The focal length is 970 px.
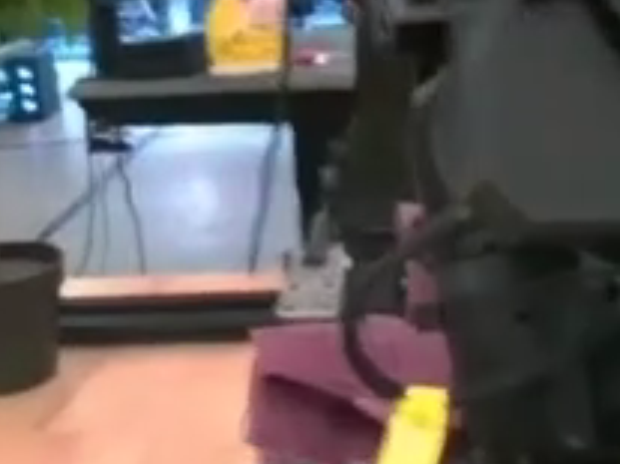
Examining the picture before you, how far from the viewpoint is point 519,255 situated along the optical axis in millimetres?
283

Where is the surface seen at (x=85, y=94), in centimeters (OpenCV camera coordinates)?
(-33.3, -20.2, 142.0)

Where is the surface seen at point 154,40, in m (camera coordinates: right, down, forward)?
(-0.225, -0.271, 1.392)

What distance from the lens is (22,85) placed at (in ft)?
18.123

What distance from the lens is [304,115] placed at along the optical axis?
1.266 metres

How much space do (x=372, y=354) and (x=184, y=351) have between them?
435 mm

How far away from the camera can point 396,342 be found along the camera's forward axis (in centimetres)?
42.1

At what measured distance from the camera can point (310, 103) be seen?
1.259 metres

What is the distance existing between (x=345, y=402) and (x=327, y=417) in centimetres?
1.0

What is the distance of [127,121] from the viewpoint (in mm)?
1421

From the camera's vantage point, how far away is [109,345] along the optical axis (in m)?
0.842

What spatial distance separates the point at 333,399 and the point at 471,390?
0.127 metres

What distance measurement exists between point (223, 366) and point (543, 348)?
0.524m

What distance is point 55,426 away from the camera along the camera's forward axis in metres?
0.700

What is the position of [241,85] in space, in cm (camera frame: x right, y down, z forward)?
(-9.6, -19.3, 131.1)

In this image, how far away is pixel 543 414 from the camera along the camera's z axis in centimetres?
28.5

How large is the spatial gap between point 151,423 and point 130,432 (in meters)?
0.017

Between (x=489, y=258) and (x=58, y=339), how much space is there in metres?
0.580
